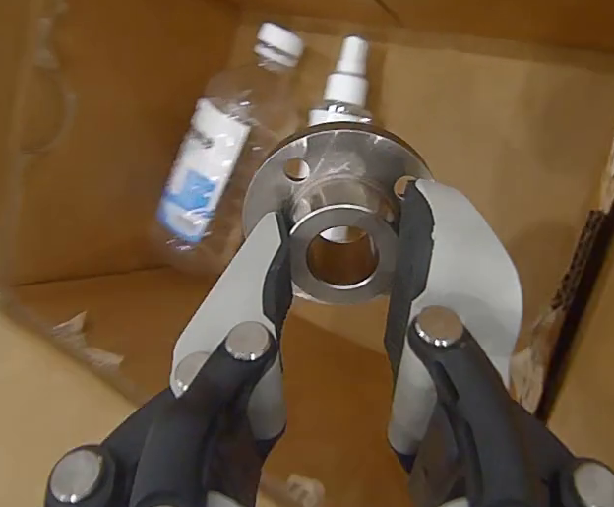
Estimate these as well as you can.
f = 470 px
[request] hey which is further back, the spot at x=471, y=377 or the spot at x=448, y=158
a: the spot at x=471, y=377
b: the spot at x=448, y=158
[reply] b
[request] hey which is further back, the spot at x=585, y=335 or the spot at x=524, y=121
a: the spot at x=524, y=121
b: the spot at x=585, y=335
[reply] a
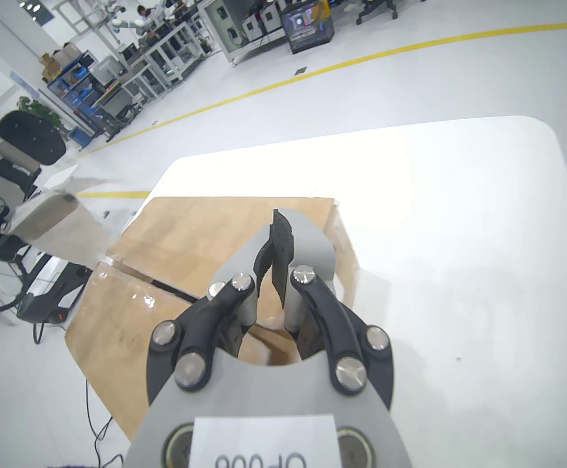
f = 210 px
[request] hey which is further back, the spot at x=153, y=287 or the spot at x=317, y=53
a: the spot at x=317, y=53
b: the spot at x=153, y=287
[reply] a
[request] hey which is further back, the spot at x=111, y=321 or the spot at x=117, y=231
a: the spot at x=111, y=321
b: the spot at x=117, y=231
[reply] b
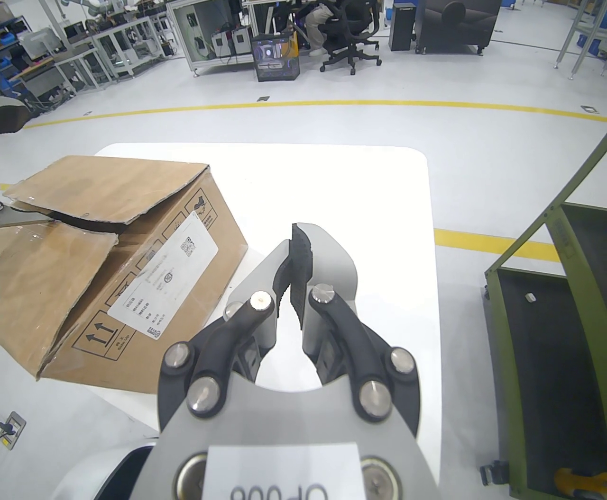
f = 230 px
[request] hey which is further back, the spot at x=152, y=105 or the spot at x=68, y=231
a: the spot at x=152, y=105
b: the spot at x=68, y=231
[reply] a
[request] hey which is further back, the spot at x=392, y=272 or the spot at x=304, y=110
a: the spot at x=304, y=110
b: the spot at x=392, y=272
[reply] a
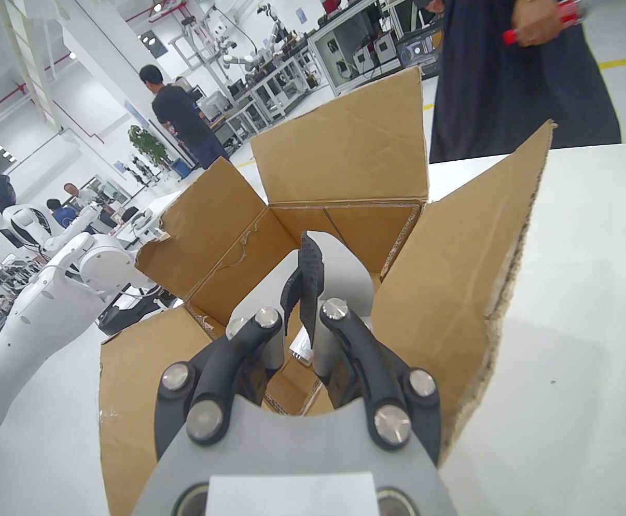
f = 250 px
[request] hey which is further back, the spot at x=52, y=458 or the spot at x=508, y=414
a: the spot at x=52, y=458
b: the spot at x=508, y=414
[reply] a
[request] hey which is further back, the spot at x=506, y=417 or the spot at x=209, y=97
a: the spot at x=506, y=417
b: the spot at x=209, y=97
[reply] b
